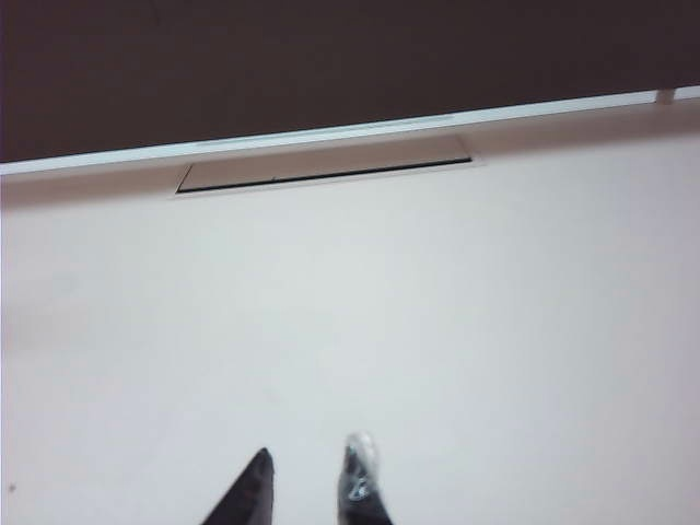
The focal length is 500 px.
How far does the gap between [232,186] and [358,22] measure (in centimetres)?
26.0

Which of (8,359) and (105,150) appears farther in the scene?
(105,150)

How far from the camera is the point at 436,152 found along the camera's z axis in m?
0.654

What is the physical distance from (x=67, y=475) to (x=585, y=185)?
52.9 centimetres

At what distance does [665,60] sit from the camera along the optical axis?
26.85 inches

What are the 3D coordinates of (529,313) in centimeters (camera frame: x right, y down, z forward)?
(13.2, 4.0, 37.9)

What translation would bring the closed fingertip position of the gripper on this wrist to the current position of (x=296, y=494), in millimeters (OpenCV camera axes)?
(-24, 92, 179)

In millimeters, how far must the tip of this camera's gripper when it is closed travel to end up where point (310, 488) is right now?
203

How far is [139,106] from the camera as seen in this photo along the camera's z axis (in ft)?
2.226

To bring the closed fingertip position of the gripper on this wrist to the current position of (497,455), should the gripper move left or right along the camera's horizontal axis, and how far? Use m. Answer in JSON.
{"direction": "right", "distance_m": 0.089}

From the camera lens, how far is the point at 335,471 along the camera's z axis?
28.5 centimetres

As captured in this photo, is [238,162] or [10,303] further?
[238,162]

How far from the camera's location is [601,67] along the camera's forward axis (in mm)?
681

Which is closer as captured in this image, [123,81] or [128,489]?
[128,489]

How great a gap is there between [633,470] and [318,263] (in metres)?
0.291

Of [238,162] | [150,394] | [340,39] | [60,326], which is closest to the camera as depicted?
[150,394]

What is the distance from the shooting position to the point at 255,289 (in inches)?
17.29

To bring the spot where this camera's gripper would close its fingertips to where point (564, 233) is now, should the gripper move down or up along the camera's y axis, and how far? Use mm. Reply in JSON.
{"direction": "up", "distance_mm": 63}

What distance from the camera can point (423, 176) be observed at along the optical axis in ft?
1.958

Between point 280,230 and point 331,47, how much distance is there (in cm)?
27.7

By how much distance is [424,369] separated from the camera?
1.123 ft

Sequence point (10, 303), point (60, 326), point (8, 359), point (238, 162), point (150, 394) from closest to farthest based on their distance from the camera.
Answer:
1. point (150, 394)
2. point (8, 359)
3. point (60, 326)
4. point (10, 303)
5. point (238, 162)

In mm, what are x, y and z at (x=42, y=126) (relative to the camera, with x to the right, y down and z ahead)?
(-432, -185, 686)

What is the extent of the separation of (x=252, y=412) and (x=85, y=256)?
0.303 meters

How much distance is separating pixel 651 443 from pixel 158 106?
669 mm

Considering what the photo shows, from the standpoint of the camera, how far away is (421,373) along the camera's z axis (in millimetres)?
340

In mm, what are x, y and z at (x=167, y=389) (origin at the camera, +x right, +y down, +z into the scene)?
(-132, 90, 349)
